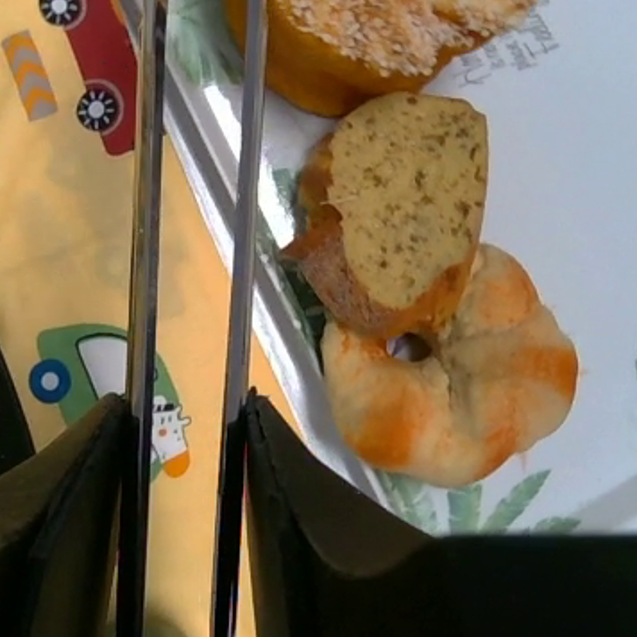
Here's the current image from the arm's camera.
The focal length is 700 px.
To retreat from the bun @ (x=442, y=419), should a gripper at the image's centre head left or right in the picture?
Left.

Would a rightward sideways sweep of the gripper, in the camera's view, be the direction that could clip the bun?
Yes.

